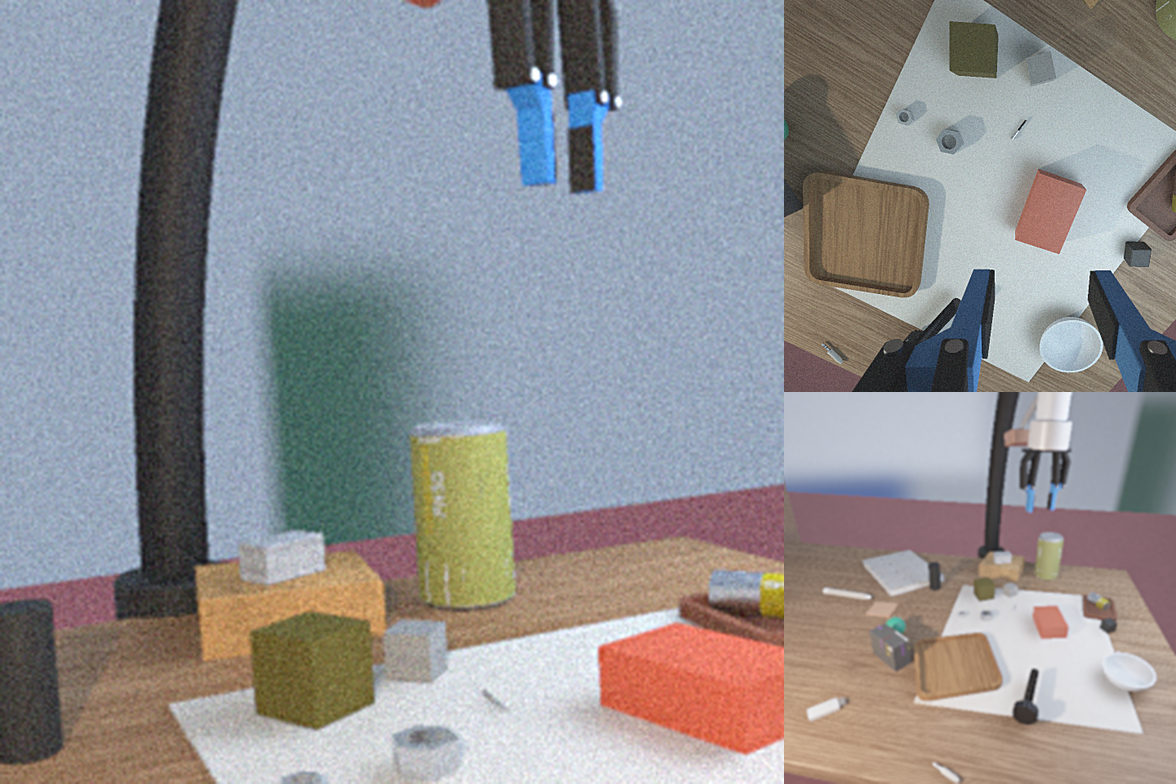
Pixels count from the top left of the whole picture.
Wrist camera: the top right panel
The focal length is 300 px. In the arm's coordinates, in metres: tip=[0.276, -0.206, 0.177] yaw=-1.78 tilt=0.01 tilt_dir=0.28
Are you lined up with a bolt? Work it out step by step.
Bolt: pixel (1017, 131)
Spot straight below the gripper: (1027, 170)
Error right in the picture ≈ -0.012 m
Error up in the picture ≈ 0.044 m
Picture right, in the arm's axes = (cos(yaw), sin(yaw)) = (cos(-1.78), sin(-1.78)) = (-0.208, -0.978)
Picture up, in the arm's axes = (-sin(yaw), cos(yaw)) = (0.978, -0.208)
Move = error right × picture right + error up × picture up = -0.012 × (-0.208, -0.978) + 0.044 × (0.978, -0.208) = (0.046, 0.003) m
Goal = tip + move = (0.276, -0.206) + (0.046, 0.003) = (0.322, -0.203) m
Length of the move = √(0.046² + 0.003²) = 0.046 m
Lined up (within 0.02 m)? 0.046 ≥ 0.02, so no
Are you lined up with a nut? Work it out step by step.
Nut: pixel (944, 146)
Spot straight below the gripper: (1027, 170)
Error right in the picture ≈ -0.095 m
Error up in the picture ≈ 0.027 m
Picture right, in the arm's axes = (cos(yaw), sin(yaw)) = (cos(-1.78), sin(-1.78)) = (-0.208, -0.978)
Picture up, in the arm's axes = (-sin(yaw), cos(yaw)) = (0.978, -0.208)
Move = error right × picture right + error up × picture up = -0.095 × (-0.208, -0.978) + 0.027 × (0.978, -0.208) = (0.046, 0.087) m
Goal = tip + move = (0.276, -0.206) + (0.046, 0.087) = (0.322, -0.119) m
Length of the move = √(0.046² + 0.087²) = 0.098 m
Lined up (within 0.02 m)? 0.098 ≥ 0.02, so no
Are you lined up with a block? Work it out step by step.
Block: pixel (1049, 211)
Spot straight below the gripper: (1027, 170)
Error right in the picture ≈ 0.025 m
Error up in the picture ≈ -0.043 m
Picture right, in the arm's axes = (cos(yaw), sin(yaw)) = (cos(-1.78), sin(-1.78)) = (-0.208, -0.978)
Picture up, in the arm's axes = (-sin(yaw), cos(yaw)) = (0.978, -0.208)
Move = error right × picture right + error up × picture up = 0.025 × (-0.208, -0.978) + (-0.043) × (0.978, -0.208) = (-0.047, -0.016) m
Goal = tip + move = (0.276, -0.206) + (-0.047, -0.016) = (0.229, -0.222) m
Length of the move = √((-0.047)² + (-0.016)²) = 0.050 m
Lined up (within 0.02 m)? 0.050 ≥ 0.02, so no
